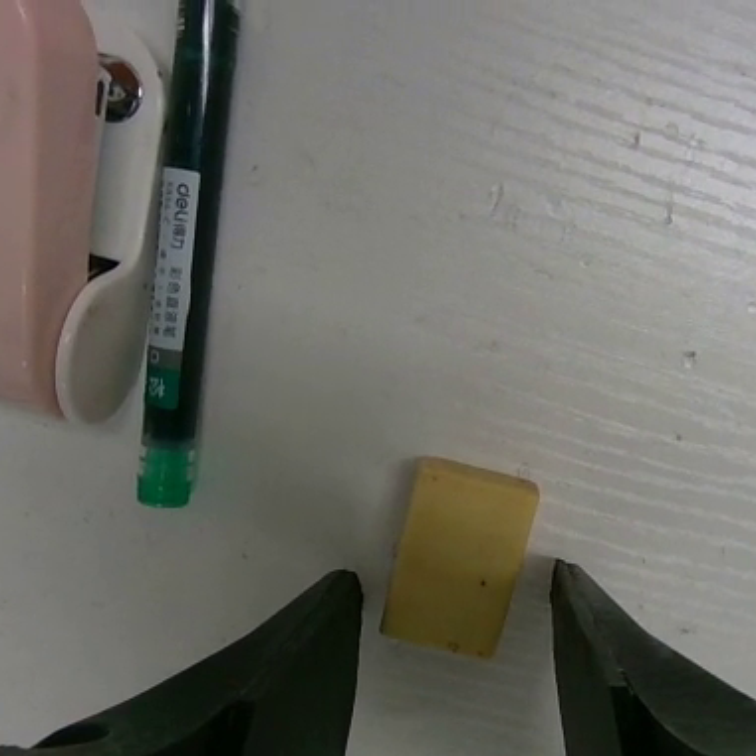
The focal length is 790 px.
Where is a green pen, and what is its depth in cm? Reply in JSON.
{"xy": [205, 64], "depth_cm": 12.7}
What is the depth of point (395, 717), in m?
0.158
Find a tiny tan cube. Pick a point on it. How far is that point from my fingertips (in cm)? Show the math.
Where the fingertips would meet: at (456, 583), depth: about 14.9 cm
Tiny tan cube: at (469, 524), depth: about 13.9 cm
Ahead = object depth - fingertip depth = 13.9 - 14.9 = -1.0 cm
Right of the fingertips: about 0.3 cm
Down from the fingertips: about -1.2 cm
Distance = sqrt(ahead^2 + right^2 + down^2) = sqrt((-1.0)^2 + 0.3^2 + (-1.2)^2) = 1.6 cm
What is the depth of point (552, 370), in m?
0.143
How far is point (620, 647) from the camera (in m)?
0.100
